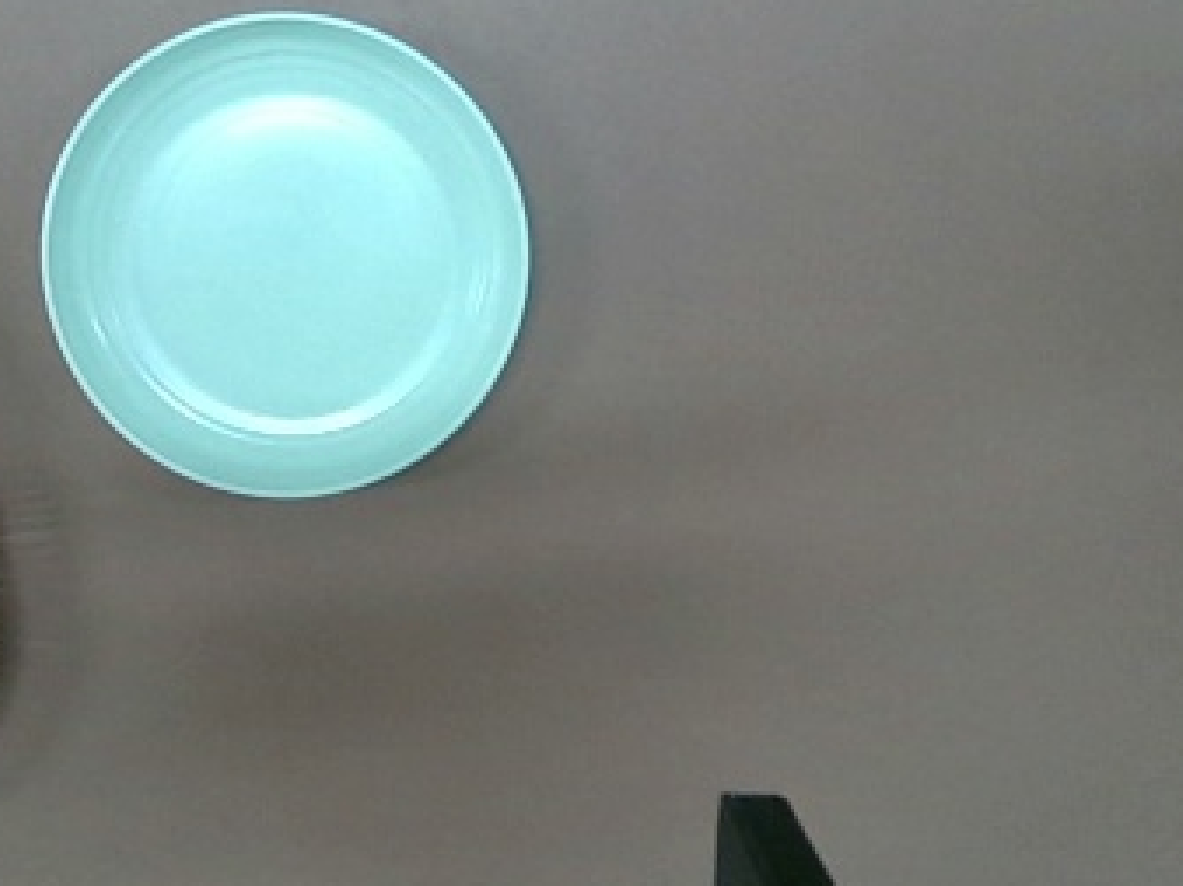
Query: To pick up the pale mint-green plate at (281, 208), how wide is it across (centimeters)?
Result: 19.6 cm or so.
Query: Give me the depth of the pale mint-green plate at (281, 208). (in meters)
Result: Estimated at 0.568 m.
